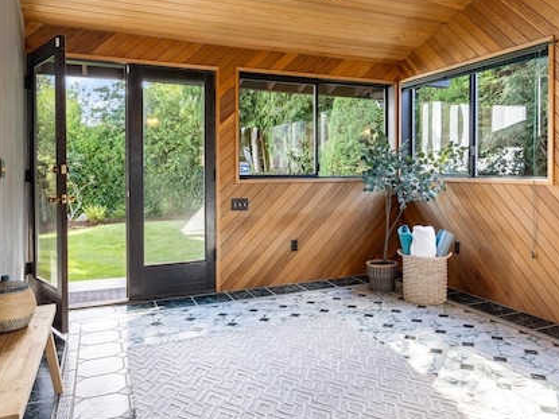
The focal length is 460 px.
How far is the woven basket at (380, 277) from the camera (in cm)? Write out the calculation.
Endpoints: (382, 259), (382, 292)
Actual span ≈ 31.8 cm
Span in the image = 292 − 259 = 33 px
Distance from the camera = focal length × actual span / span in the image = 460 × 31.8 / 33 = 443.3 cm
